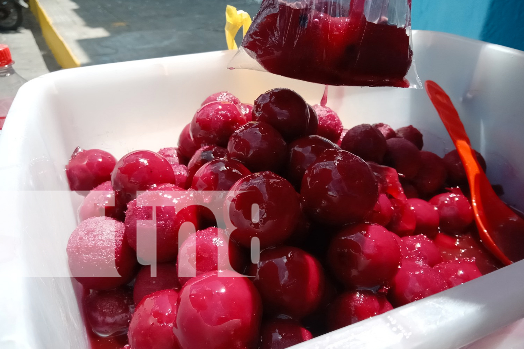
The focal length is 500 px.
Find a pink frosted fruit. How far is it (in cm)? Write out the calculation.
Position in the image: (100, 254)
Endpoints: (86, 219), (114, 287)
Apparent span = sqrt((114 - 86)^2 + (287 - 219)^2) = 74 px
Real span: about 4.7 cm
Distance from the camera = focal length * real span / apparent span = 500 * 4.7 / 74 = 31.8 cm
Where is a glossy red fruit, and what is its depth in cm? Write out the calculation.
Position in the image: (338, 188)
Endpoints: (300, 187), (378, 189)
Apparent span = sqrt((378 - 300)^2 + (189 - 187)^2) = 78 px
Real span: about 4.5 cm
Distance from the camera = focal length * real span / apparent span = 500 * 4.5 / 78 = 28.8 cm
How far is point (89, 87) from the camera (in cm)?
44.9
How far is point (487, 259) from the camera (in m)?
0.380
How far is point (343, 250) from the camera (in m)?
0.285
